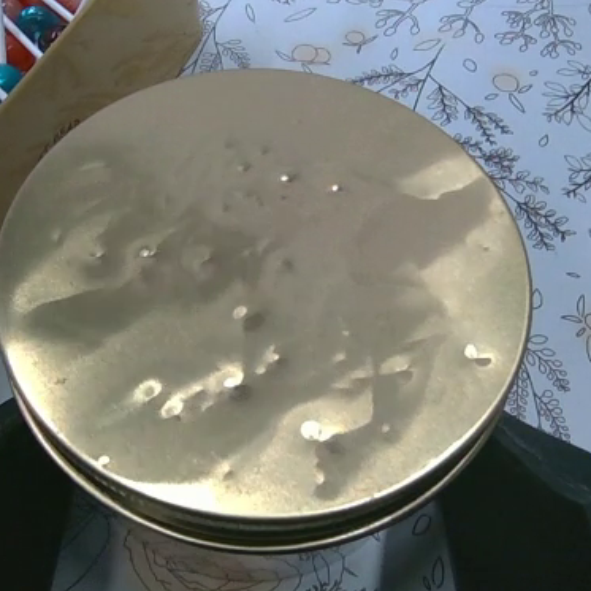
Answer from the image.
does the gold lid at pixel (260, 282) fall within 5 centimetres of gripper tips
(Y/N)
N

